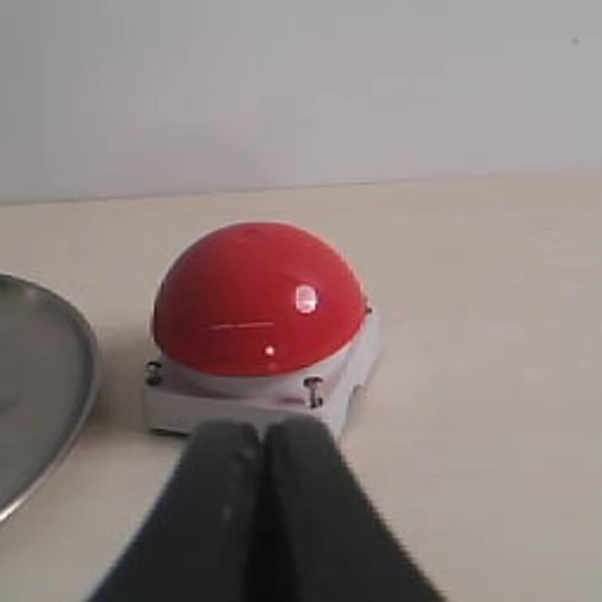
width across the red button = 8.6 cm.
